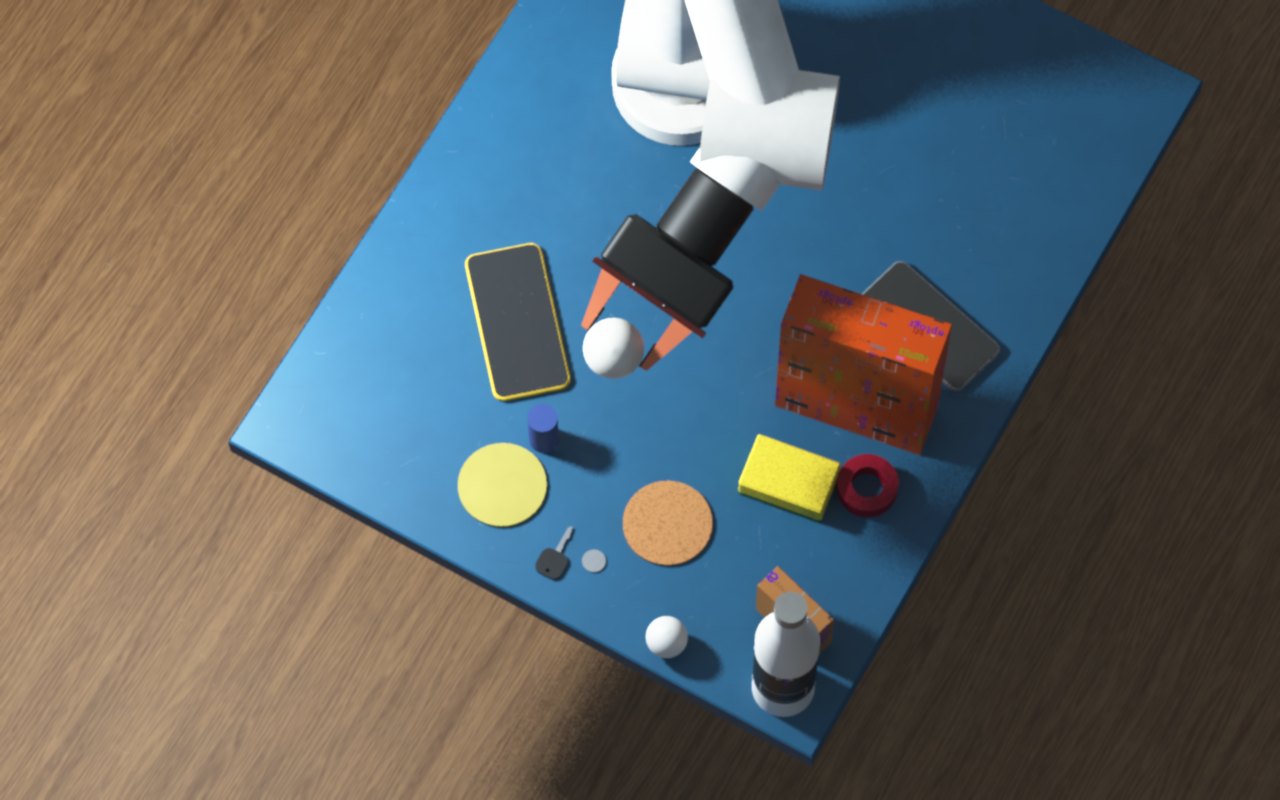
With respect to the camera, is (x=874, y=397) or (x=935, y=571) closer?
(x=874, y=397)

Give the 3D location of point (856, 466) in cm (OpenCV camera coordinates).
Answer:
(21.1, 6.5, 374.4)

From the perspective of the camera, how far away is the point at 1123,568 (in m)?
4.363

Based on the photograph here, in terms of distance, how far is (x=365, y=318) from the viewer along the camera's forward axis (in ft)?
12.556

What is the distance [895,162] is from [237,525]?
95.4cm

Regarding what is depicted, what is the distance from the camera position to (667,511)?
12.281ft

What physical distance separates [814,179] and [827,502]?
364 mm

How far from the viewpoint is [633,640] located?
369.8 cm

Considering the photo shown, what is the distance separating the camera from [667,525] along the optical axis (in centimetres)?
373.8

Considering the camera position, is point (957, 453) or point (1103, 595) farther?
point (1103, 595)

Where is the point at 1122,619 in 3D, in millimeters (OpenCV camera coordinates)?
(544, 248, 4340)

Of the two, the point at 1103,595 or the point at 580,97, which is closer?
the point at 580,97

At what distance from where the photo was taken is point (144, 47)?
4.621 m

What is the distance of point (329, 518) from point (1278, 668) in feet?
3.563

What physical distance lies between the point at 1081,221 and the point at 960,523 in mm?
617

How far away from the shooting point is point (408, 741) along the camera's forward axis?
4290 millimetres

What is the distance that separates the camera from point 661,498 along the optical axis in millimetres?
3748
